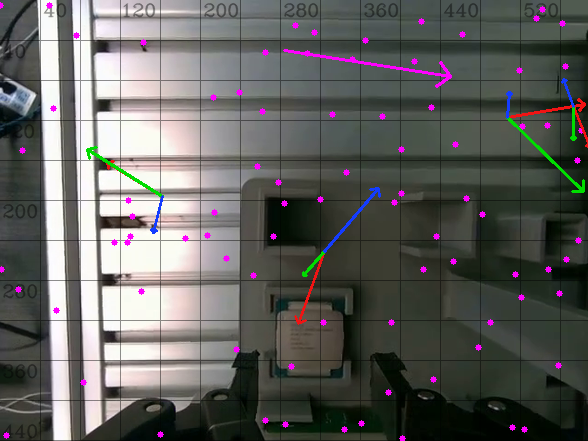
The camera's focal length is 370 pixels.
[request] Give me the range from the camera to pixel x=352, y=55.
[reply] 0.251 m.
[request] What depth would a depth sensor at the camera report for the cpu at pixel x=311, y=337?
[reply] 0.233 m.
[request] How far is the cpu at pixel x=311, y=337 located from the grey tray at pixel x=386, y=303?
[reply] 0.058 m.
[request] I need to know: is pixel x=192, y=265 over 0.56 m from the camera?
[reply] No.
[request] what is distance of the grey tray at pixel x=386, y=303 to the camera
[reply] 0.249 m.
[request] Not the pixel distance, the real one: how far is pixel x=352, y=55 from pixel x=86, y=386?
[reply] 0.294 m.
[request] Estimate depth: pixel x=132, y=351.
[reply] 0.252 m.
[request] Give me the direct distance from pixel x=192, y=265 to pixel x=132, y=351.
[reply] 0.074 m.
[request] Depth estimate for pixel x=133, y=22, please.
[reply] 0.246 m.
